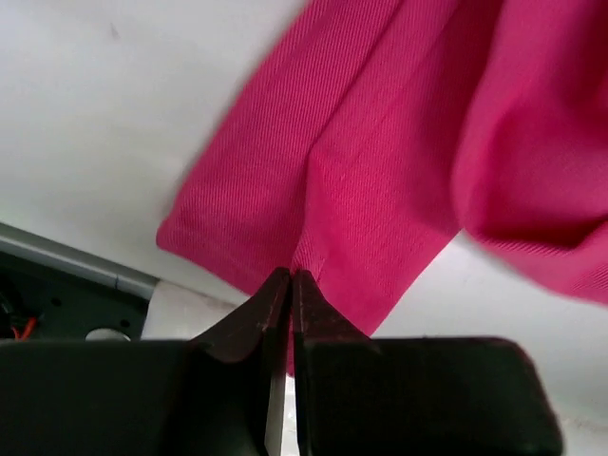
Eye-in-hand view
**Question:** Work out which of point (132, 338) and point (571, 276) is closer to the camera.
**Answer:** point (571, 276)

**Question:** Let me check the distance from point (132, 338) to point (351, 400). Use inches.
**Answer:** 9.4 inches

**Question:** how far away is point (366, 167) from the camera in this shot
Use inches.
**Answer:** 6.8 inches

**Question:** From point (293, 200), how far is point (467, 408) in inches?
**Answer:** 6.1 inches

